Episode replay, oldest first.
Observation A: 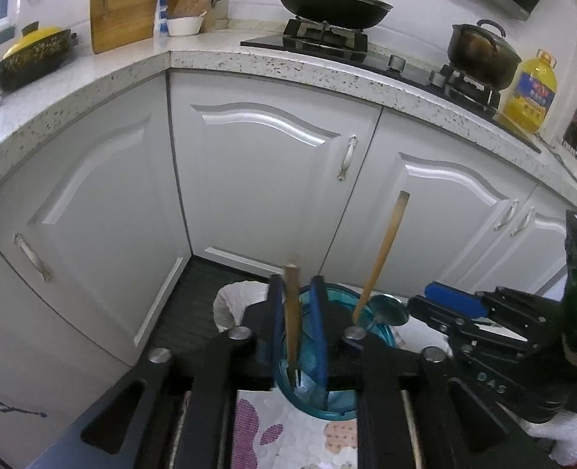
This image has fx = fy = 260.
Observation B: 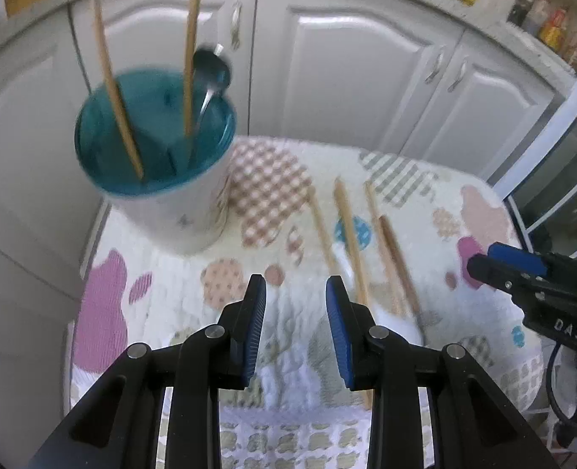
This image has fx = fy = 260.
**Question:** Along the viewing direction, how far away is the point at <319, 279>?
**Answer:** About 9.7 inches from the camera.

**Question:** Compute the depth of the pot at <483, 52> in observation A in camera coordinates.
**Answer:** The camera is 15.6 inches from the pot at <483, 52> in observation A.

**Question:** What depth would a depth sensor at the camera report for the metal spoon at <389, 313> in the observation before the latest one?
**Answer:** The metal spoon at <389, 313> in the observation before the latest one sits about 8.5 inches away.

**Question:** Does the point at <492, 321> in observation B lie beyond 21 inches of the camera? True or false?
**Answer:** false

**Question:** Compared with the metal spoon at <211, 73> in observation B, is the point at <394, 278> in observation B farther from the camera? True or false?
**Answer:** true

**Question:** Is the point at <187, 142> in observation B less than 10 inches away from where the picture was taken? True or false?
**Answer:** true

